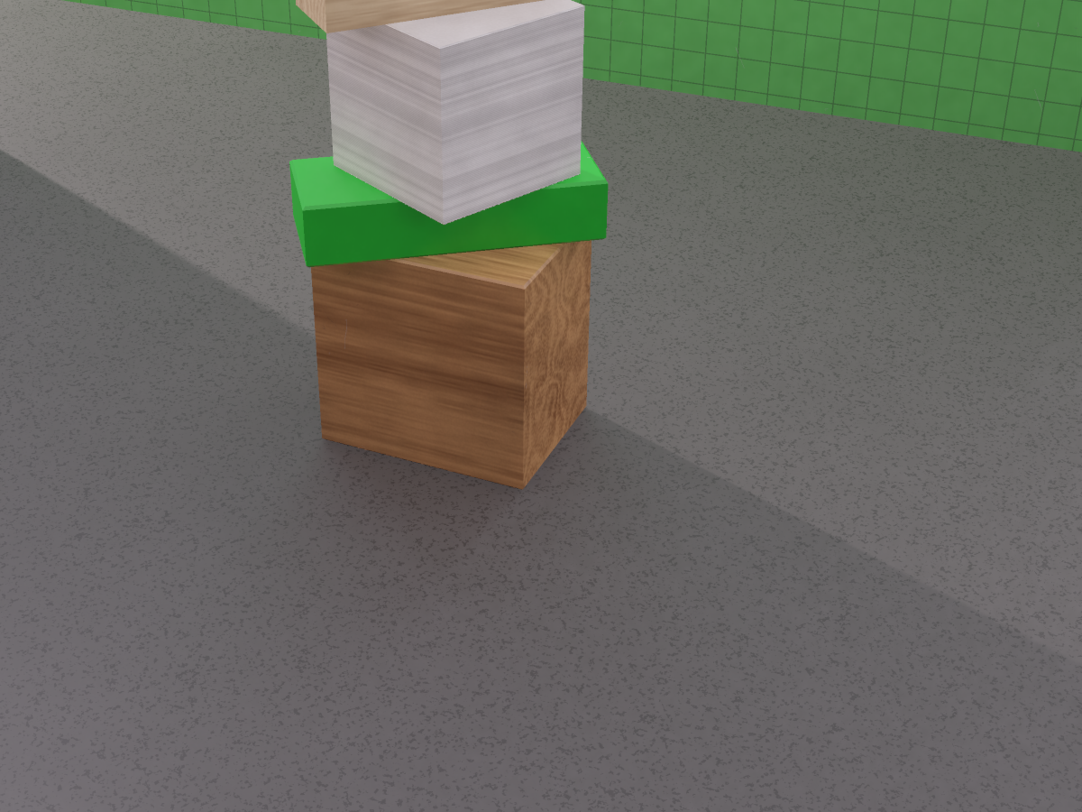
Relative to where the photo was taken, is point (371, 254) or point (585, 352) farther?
point (585, 352)

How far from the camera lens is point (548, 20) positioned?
0.568m

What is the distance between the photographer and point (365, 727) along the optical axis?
0.527 meters

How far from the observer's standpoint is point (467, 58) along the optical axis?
0.551 metres

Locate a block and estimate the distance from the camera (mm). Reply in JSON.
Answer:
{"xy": [456, 356], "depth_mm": 614}

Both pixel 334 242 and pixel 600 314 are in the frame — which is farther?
pixel 600 314

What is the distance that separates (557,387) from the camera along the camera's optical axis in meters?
0.643

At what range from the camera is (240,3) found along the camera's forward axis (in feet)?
4.351

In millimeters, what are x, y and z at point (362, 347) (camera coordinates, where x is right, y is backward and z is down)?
(-65, -629, -21)

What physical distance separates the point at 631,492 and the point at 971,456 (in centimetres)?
13.2

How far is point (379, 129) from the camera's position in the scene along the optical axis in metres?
0.583

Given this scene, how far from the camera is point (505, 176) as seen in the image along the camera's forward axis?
585mm

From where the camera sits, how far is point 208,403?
68.1cm

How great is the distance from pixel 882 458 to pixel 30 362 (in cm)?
34.2

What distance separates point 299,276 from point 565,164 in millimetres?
206

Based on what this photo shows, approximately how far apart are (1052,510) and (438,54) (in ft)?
0.903

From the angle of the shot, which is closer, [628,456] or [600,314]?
[628,456]

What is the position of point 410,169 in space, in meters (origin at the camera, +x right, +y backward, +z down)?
(-0.043, -0.577, -0.079)
